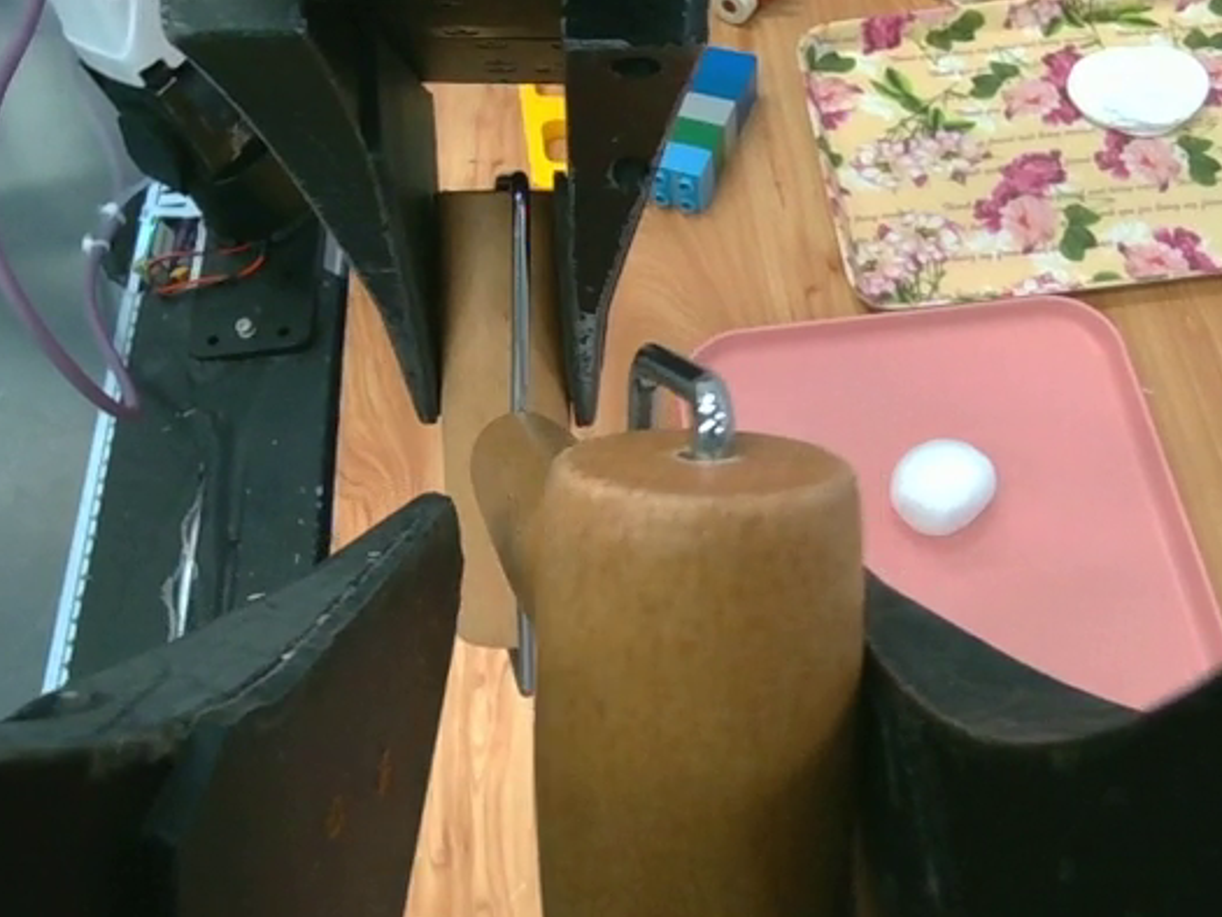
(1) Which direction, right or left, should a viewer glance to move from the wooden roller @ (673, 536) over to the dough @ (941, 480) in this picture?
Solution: right
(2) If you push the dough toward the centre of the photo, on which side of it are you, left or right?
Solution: right
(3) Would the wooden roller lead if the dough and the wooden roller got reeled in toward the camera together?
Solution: yes
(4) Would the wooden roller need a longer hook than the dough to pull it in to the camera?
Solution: no
